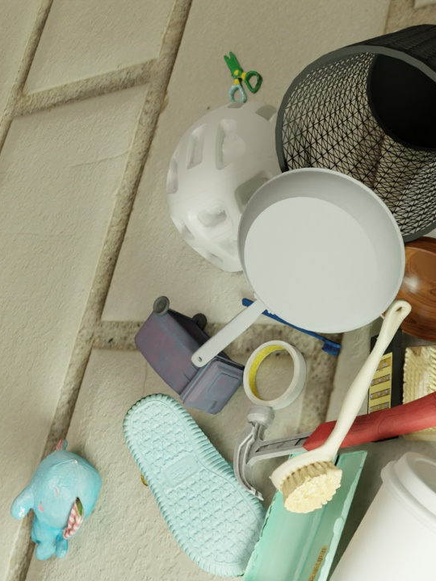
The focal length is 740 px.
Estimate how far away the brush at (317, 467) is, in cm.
83.0
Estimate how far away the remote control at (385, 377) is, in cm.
90.2
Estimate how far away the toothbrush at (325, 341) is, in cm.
103.4
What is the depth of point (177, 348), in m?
1.02
